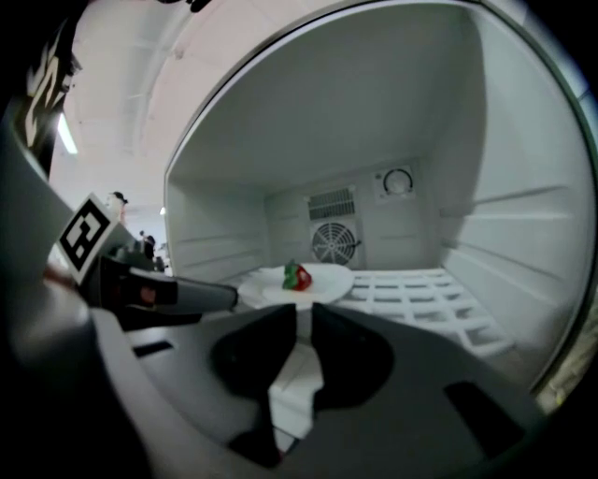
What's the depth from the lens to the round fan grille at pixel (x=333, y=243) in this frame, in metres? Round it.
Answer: Around 0.25 m.
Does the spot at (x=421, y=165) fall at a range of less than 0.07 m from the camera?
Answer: Nope.
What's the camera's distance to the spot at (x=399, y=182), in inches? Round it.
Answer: Around 7 in.
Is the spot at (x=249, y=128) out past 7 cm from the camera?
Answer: Yep.
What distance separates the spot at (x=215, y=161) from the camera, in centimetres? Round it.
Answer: Around 16 cm.
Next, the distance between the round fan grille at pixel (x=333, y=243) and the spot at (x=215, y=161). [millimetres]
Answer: Around 224 mm.
